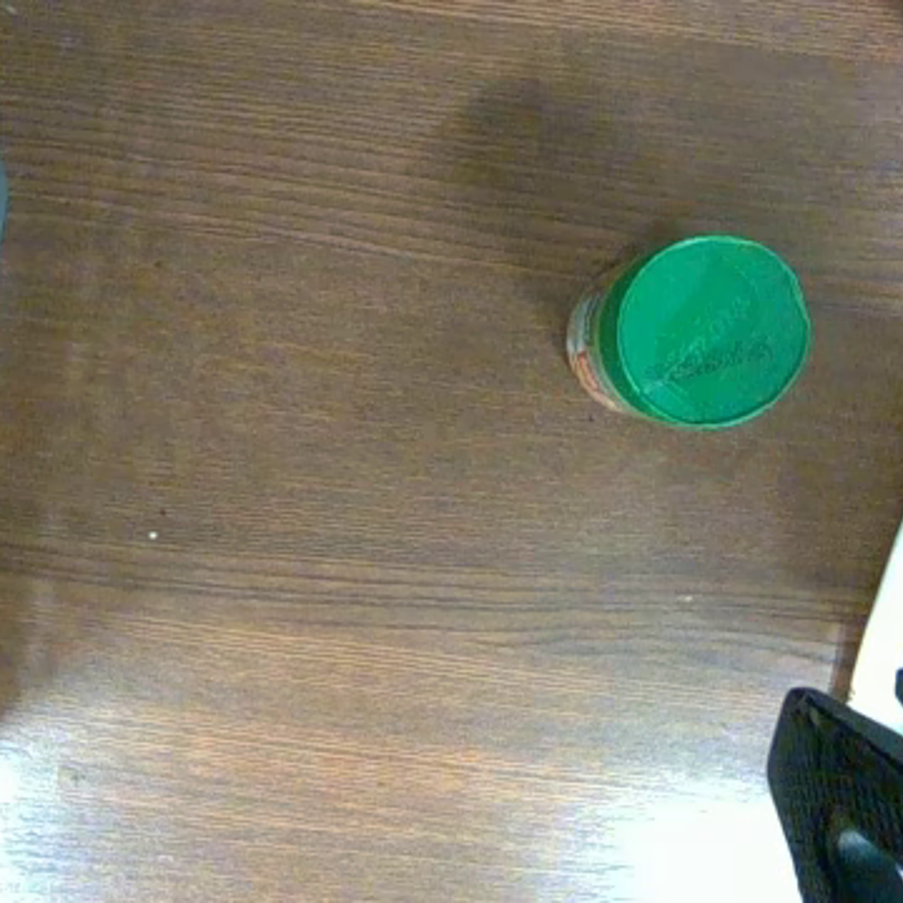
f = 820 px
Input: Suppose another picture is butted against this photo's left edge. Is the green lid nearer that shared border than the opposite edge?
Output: no
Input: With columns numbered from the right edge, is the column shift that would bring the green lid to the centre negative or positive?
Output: positive
